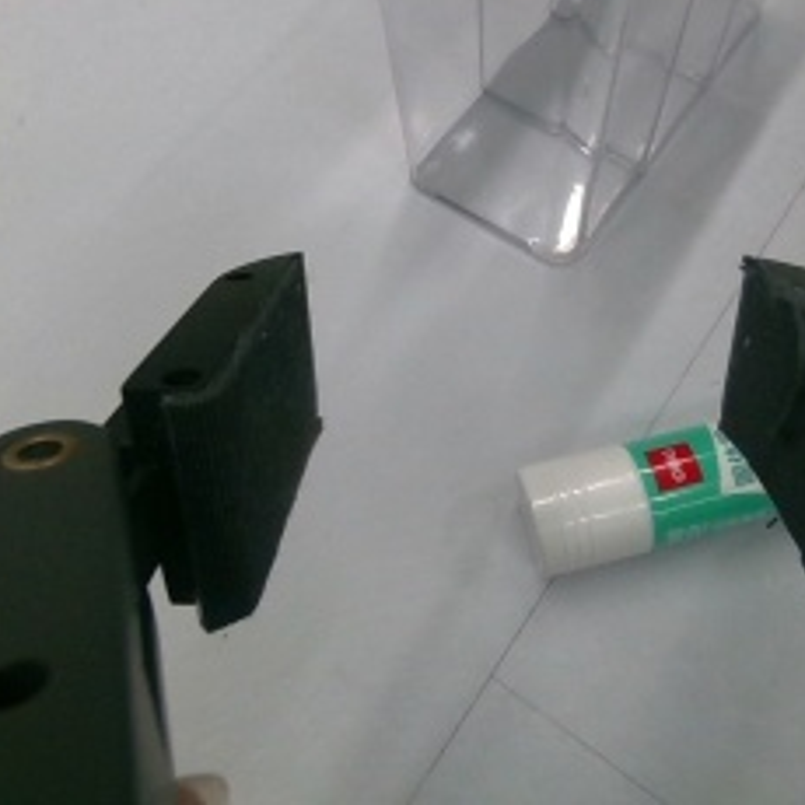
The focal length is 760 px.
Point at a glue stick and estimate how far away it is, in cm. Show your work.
Location: (645, 495)
Edge pixels: (633, 443), (659, 545)
Span in pixels = sqrt((659 - 633)**2 + (545 - 443)**2) = 105 px
Actual span ~ 2.3 cm
Depth = focal length * actual span / span in pixels = 760 * 2.3 / 105 = 16.6 cm
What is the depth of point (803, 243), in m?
0.217
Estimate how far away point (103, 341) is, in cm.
21.3
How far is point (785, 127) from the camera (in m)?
0.234
